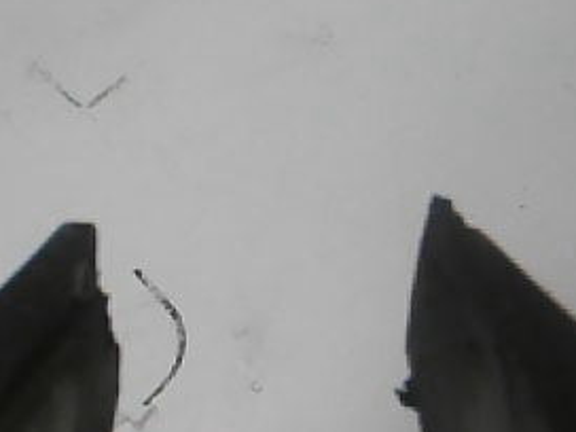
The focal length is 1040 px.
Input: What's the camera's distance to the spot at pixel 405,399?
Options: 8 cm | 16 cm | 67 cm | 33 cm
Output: 33 cm
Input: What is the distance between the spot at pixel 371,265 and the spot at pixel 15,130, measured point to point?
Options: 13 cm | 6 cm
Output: 13 cm
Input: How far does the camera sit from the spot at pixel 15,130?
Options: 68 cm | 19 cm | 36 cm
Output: 36 cm
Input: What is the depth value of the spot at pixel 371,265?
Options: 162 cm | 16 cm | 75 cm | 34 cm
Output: 34 cm
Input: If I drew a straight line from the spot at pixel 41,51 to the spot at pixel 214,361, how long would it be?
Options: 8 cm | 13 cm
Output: 13 cm
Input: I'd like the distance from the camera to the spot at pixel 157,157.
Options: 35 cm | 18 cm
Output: 35 cm
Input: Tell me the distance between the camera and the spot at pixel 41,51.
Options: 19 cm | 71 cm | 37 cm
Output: 37 cm
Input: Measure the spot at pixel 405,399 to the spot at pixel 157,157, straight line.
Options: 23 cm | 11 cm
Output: 11 cm
